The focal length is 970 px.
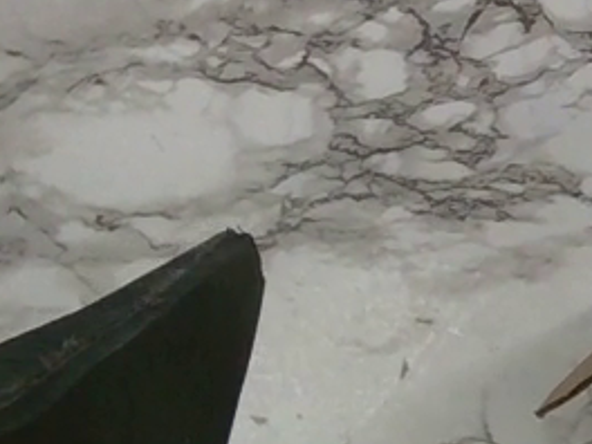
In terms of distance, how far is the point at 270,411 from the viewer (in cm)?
38.2

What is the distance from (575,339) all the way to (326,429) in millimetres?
98

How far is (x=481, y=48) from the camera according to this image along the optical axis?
1.275 ft

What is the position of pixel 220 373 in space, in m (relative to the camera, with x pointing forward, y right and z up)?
(0.141, -0.009, -0.020)

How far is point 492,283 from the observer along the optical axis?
1.224 feet

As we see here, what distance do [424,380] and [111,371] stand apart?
10.90 inches

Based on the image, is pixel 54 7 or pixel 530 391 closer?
pixel 530 391

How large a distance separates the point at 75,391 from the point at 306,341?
28.6cm

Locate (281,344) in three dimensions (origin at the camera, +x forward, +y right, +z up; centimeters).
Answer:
(38.5, -0.3, -4.5)

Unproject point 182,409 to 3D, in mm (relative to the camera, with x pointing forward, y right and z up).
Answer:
(127, -13, -22)

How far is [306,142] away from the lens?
39.6 centimetres

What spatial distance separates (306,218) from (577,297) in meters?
0.11

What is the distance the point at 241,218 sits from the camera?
0.40 metres

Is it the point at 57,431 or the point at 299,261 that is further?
the point at 299,261

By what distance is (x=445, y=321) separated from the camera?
375 millimetres

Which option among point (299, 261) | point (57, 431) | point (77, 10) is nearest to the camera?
point (57, 431)

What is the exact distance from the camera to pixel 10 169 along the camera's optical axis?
16.38 inches

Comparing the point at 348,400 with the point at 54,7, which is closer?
the point at 348,400

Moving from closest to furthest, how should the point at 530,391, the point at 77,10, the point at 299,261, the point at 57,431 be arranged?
1. the point at 57,431
2. the point at 530,391
3. the point at 299,261
4. the point at 77,10

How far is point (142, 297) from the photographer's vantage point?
0.402ft

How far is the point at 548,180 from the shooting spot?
0.38 metres

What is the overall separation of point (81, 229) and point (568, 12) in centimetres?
20.9

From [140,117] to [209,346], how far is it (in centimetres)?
28.6
